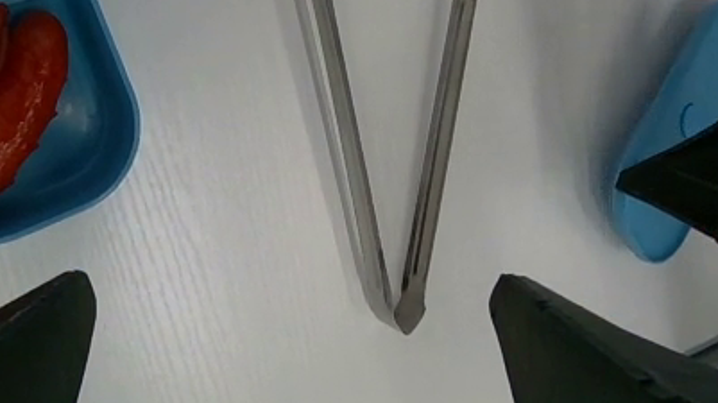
If the red sausage were pushed directly toward the centre of the photo, which way would it move in the image, left or right? Return JSON. Answer: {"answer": "right"}
If the red sausage were reflected across the gripper in the camera view, which side of the gripper would it end up on, left or right? Return JSON. Answer: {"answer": "right"}
